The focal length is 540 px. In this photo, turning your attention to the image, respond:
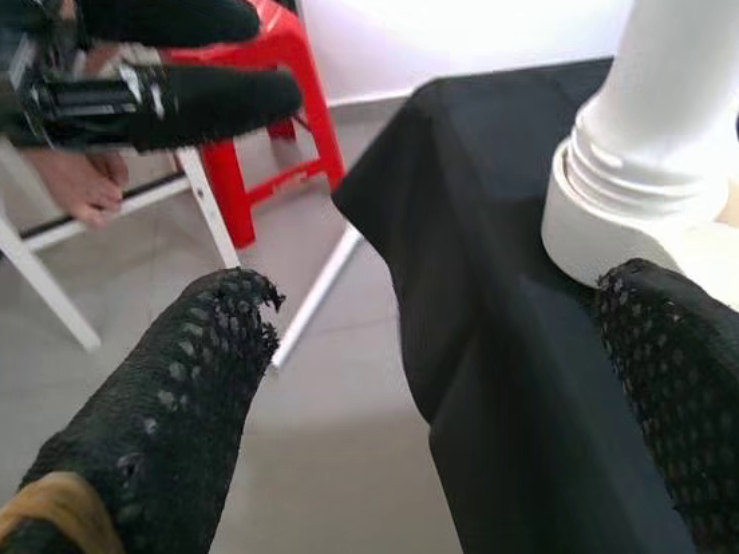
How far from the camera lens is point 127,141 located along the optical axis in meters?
0.166

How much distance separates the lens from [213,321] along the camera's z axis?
0.079 metres

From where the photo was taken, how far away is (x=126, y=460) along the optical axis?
0.058 m

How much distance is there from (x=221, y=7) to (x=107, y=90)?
0.104m

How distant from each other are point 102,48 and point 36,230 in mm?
794

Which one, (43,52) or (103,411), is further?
(43,52)

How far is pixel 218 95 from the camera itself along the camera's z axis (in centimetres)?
17.5

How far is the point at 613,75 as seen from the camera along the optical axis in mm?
198

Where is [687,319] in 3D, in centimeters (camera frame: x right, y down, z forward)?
(4.4, 0.6, 7.4)

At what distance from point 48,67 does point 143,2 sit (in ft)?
0.240

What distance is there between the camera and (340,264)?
108.3 centimetres

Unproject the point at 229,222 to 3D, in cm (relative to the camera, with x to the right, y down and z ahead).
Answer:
(-28.2, -11.0, 109.5)

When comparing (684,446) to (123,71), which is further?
(123,71)

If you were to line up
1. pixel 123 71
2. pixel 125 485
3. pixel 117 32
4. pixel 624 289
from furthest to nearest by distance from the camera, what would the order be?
pixel 117 32 → pixel 123 71 → pixel 624 289 → pixel 125 485

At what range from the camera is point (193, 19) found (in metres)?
0.238

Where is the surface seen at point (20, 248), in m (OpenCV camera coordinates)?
(-0.554, -0.046, 0.870)

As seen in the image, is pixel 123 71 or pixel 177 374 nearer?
pixel 177 374

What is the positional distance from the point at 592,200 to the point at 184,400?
193 mm

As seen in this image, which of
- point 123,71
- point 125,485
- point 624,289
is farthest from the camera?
point 123,71

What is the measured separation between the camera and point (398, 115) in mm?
364

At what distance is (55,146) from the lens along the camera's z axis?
6.41 inches

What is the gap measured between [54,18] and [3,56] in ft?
0.116
